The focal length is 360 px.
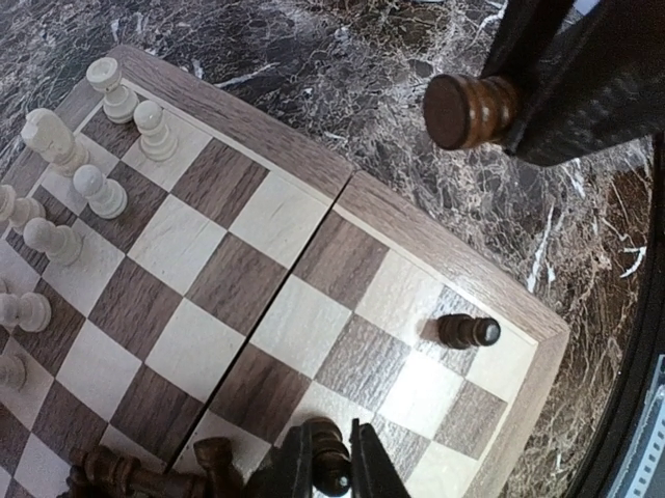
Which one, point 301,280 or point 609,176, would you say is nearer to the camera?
point 301,280

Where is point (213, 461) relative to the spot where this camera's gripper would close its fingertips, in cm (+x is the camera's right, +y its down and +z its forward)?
(-4.1, 1.9, 1.3)

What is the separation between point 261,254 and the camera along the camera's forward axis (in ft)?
0.446

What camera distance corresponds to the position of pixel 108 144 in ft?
0.440

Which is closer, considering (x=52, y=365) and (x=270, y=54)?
(x=52, y=365)

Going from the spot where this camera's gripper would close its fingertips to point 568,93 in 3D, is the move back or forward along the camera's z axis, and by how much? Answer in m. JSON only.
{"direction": "back", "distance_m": 0.045}

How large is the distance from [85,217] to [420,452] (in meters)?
0.172

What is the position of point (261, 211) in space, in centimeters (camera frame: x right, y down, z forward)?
(-2.5, -1.5, 13.9)

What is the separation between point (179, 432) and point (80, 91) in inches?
6.41

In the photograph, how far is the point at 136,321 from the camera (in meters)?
0.122

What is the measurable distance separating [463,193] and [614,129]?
0.461ft

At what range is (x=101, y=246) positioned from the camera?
12.5cm

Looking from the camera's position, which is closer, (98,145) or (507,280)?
(98,145)

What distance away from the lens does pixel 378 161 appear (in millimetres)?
183

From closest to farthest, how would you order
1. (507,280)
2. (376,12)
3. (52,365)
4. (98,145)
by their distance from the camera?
(52,365)
(98,145)
(507,280)
(376,12)

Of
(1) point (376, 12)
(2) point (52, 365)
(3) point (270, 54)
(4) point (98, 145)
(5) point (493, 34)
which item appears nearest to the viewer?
(2) point (52, 365)

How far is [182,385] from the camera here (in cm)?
12.0

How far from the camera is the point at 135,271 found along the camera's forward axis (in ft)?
0.412

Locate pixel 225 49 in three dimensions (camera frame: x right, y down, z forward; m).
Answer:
(-0.057, -0.118, 0.182)

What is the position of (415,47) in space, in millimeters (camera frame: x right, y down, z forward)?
(61, -136, 207)

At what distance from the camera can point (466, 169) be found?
0.630ft

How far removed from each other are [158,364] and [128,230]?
0.054 m

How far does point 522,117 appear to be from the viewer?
61mm

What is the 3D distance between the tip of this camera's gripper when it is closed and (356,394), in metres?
0.040

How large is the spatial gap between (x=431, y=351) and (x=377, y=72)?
0.160 m

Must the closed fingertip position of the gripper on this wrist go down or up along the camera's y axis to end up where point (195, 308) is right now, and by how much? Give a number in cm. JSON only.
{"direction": "up", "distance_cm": 3.2}

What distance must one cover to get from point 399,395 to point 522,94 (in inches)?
4.60
